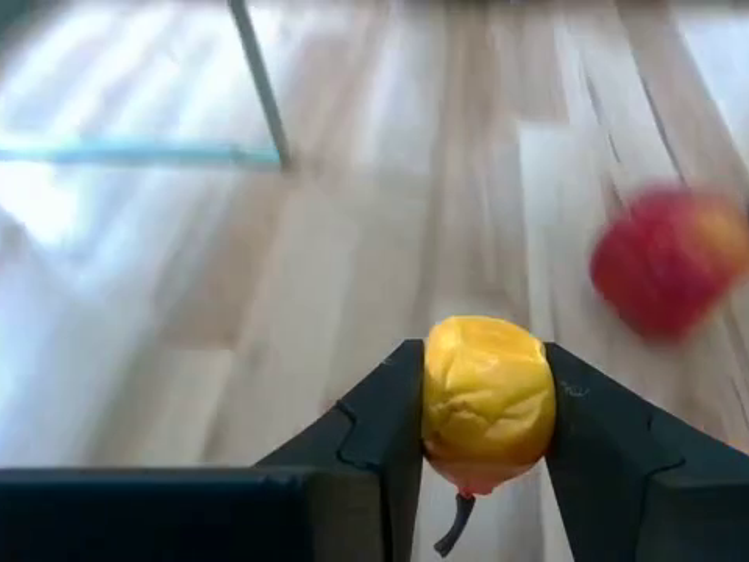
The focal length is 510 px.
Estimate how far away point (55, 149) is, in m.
0.321
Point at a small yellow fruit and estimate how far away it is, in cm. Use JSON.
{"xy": [486, 380], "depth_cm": 8.9}
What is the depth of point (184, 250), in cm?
26.6
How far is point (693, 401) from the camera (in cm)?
20.9
